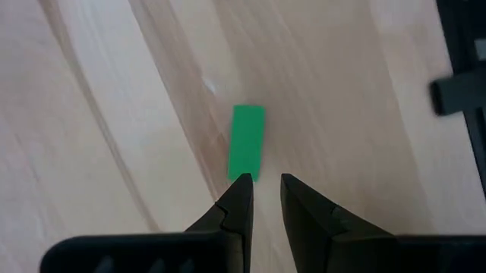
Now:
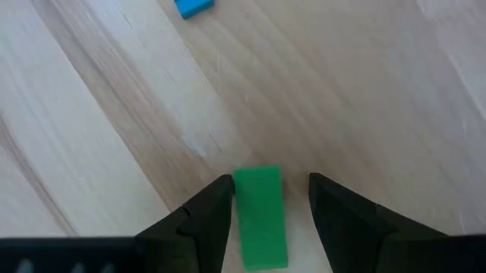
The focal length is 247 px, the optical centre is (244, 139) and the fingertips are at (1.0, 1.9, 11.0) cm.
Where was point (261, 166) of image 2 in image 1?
[252, 105]
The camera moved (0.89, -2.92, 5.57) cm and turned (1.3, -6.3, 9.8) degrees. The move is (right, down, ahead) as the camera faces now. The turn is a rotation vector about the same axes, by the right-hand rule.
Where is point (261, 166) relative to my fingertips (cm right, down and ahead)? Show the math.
In image 1: (252, 105)
Lens distortion: small
Without the rotation = (252, 105) rotated by (-1.3, 6.3, -9.8) degrees = (274, 107)
Disparity in y = 107 - 166 = -59 px
Pixels from centre = 107 - 139 = -32 px
Depth = (focal length * move down - pixels from centre * move ahead) / disparity = (247 * (-2.92) - (-32) * 5.57) / (-59) = (-721.24 - (-178.24)) / (-59) = -543 / (-59) = 9.2 cm
Right of the camera = (x - centre x) * depth / focal length = (261 - 244) * 9.2 / 247 = 0.6 cm
Down from the camera = (y - centre y) * depth / focal length = (166 - 139) * 9.2 / 247 = 1.0 cm
From the fingertips = (right, down, depth) - fingertips = (0.6, 1.0, 9.2) - (1.0, 1.9, 11.0) = (-0.4, -0.9, -1.8) cm
If I closed now, would that point be between the fingertips? maybe
